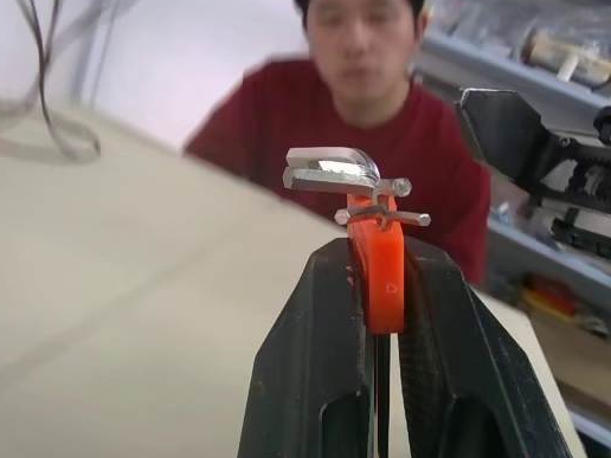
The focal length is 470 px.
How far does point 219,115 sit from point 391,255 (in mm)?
794

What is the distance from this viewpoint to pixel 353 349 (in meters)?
0.064

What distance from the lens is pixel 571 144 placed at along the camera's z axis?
0.183m

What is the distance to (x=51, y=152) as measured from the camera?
550 millimetres

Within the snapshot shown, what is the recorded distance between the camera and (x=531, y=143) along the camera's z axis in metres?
0.184

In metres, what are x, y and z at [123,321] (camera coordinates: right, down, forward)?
(-0.126, 0.065, 0.333)

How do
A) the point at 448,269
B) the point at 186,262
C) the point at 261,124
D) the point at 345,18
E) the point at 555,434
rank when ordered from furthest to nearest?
the point at 261,124, the point at 345,18, the point at 186,262, the point at 448,269, the point at 555,434

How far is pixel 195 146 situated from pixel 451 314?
2.689 feet

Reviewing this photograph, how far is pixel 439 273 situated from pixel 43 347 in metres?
0.281

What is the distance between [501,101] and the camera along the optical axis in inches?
6.69

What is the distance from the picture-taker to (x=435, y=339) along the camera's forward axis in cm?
6.6

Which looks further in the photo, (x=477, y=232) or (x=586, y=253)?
(x=477, y=232)

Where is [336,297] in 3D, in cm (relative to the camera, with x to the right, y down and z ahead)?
(0.5, 1.1, 7.3)

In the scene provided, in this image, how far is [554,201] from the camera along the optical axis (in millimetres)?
180

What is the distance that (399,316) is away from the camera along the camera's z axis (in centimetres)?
7.9

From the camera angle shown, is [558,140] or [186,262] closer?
[558,140]

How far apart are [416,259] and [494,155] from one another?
114mm

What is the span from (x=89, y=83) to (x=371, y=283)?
1.044m

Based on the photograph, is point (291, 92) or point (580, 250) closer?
point (580, 250)

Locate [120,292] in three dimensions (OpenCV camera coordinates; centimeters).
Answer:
(-14.0, 4.8, 36.1)

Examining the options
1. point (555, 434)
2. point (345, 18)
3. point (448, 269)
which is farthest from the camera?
point (345, 18)

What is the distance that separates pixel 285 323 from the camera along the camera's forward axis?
0.072m

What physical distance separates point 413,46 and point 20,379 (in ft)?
1.987
